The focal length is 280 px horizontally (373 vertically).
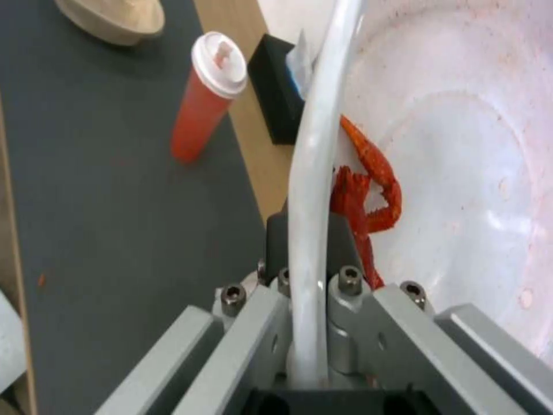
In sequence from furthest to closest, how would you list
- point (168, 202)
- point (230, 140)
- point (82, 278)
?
point (230, 140) > point (168, 202) > point (82, 278)

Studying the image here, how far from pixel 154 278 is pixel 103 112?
0.25m

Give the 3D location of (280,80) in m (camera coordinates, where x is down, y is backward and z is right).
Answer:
(-0.238, -0.698, 0.010)

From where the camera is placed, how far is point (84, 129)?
1.540 feet

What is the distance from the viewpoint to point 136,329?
0.41 m

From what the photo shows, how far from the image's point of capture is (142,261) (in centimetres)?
44.8

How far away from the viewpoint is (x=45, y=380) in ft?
1.11

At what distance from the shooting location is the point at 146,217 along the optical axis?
0.48 meters

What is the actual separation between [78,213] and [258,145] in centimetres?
40.2

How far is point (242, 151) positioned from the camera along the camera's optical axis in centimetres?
66.2

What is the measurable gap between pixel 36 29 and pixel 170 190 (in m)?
0.31

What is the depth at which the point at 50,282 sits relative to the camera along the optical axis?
37.2cm

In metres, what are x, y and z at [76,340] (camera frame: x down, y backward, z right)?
(0.132, -0.367, -0.265)

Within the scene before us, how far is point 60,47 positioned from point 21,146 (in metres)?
0.17

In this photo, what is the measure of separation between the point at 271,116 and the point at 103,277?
47.5cm

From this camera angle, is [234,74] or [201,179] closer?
[234,74]

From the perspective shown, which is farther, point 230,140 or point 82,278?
point 230,140

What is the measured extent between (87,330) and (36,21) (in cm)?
42.1

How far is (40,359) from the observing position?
34.1 cm

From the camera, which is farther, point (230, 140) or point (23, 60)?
point (230, 140)

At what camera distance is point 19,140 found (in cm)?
41.2

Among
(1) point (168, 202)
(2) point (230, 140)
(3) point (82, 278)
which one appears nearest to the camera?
(3) point (82, 278)

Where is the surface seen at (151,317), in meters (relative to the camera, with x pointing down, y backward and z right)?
(0.128, -0.427, -0.193)
